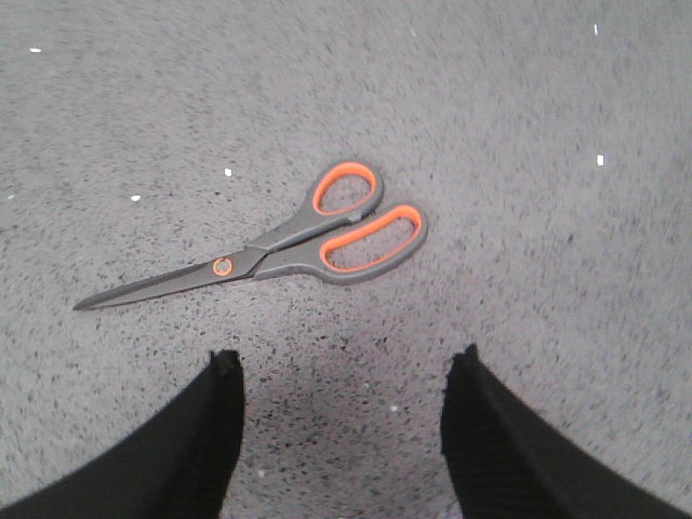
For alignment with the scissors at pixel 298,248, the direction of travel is left.
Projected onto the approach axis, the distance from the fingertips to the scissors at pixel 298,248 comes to 7 inches.
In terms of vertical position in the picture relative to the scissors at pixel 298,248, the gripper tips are further down.
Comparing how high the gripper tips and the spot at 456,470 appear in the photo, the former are higher.
